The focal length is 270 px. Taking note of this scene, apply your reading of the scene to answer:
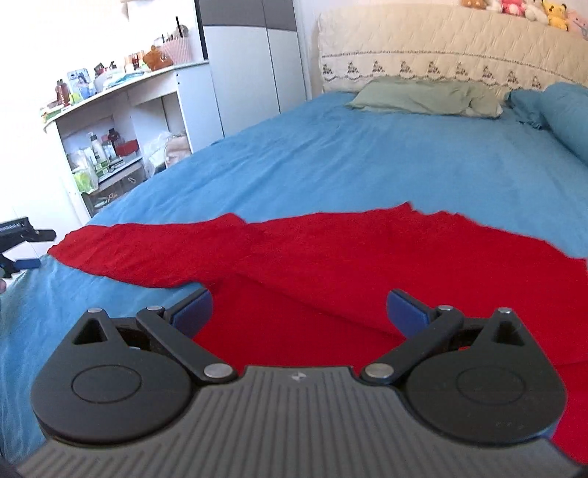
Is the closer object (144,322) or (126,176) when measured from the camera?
(144,322)

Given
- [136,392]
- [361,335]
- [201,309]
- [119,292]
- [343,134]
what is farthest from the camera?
[343,134]

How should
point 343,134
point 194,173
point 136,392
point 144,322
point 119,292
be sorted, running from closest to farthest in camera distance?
point 136,392, point 144,322, point 119,292, point 194,173, point 343,134

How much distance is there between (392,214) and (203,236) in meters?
0.26

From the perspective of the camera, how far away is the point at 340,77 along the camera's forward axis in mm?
1409

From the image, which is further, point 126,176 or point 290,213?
point 126,176

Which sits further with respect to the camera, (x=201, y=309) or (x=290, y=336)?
(x=290, y=336)

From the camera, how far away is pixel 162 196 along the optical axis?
0.53 m

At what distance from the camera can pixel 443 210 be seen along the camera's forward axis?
34.7 centimetres

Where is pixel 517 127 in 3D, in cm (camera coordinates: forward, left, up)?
(69.6, -78.8, 37.6)

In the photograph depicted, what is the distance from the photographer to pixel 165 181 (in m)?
0.59

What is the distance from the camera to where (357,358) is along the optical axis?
191 millimetres

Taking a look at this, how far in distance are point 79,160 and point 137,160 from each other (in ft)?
0.99

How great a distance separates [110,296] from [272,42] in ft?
5.02

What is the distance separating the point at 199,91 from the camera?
0.93 m

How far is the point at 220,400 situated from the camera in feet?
0.15

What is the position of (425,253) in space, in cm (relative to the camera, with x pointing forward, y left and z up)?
(27.7, -14.0, -2.4)

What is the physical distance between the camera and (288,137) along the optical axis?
77.2 cm

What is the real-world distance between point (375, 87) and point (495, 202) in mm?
922

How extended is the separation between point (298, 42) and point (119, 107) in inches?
46.83

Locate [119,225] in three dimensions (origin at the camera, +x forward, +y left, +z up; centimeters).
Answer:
(43.8, 33.5, 1.1)

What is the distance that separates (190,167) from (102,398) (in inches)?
26.77

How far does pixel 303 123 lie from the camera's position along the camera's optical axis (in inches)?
35.61
